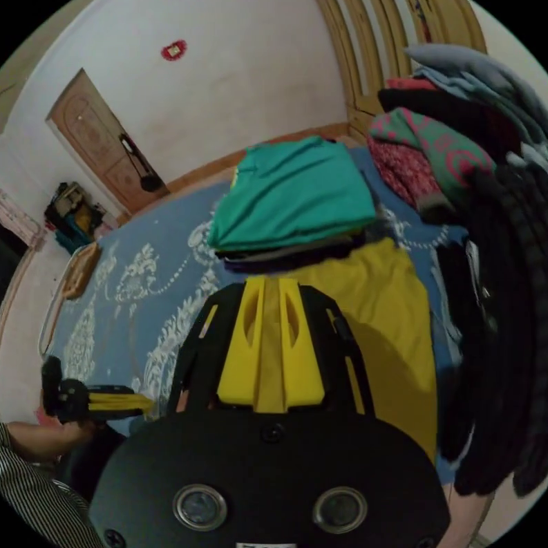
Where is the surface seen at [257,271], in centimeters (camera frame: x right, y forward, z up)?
(-4.5, 52.7, 0.8)

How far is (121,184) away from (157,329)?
3605 millimetres

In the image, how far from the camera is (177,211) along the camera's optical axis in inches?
37.45

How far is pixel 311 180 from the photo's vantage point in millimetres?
427

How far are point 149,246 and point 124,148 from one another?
277.2cm

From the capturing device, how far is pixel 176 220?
899mm

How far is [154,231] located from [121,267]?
27.6 centimetres

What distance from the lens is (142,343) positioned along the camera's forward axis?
0.546 m

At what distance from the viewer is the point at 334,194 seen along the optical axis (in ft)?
1.275

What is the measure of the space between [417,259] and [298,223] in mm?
306

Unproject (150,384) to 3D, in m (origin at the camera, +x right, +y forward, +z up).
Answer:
(-0.370, 0.451, -0.325)

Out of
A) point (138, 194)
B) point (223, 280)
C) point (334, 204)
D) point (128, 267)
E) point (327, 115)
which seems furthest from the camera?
point (138, 194)

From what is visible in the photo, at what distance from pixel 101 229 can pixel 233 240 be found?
422.9 centimetres

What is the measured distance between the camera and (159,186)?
2.697 meters

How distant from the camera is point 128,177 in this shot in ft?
8.401

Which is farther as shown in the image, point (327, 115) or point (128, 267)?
point (327, 115)

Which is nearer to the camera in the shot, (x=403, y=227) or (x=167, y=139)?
(x=403, y=227)

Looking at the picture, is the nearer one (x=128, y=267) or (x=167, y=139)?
(x=128, y=267)

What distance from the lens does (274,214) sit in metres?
0.402

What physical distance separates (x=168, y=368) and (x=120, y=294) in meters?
0.536

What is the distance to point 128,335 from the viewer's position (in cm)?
58.4

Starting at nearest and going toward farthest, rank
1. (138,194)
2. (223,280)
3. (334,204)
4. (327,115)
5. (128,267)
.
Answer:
(334,204) → (223,280) → (128,267) → (327,115) → (138,194)

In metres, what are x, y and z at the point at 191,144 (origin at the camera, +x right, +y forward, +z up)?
(-1.147, 2.247, 1.833)
